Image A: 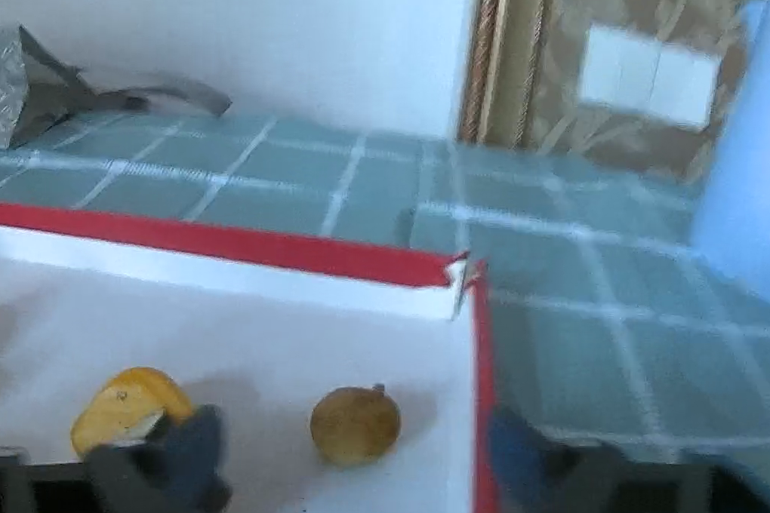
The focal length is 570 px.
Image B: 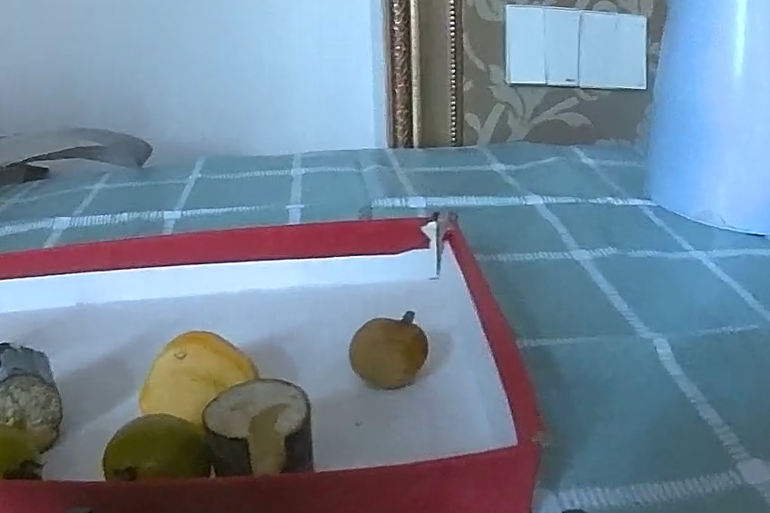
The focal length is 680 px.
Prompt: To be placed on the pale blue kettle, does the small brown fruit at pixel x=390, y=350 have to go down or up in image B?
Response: up

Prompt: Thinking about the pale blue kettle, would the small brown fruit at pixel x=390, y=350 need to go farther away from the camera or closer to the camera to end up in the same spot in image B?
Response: farther

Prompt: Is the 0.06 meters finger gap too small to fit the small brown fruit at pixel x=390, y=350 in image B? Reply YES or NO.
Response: NO

